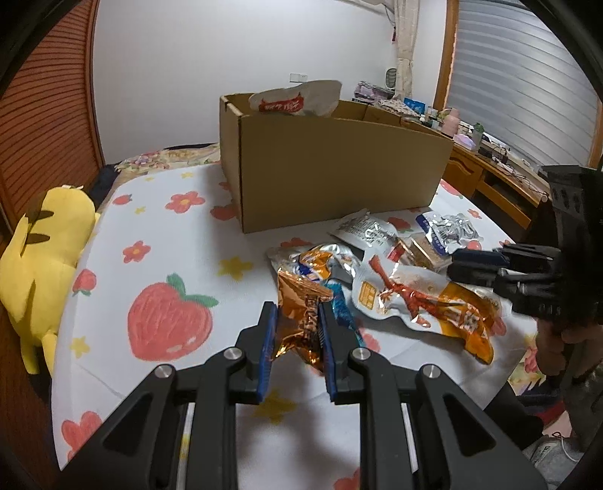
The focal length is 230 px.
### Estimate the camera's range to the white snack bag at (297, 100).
15.7 cm.

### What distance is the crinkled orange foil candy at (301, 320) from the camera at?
11.0 cm.

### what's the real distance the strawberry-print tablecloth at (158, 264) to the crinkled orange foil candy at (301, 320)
16.2 cm.

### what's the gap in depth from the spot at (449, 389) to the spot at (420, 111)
149.8 cm.

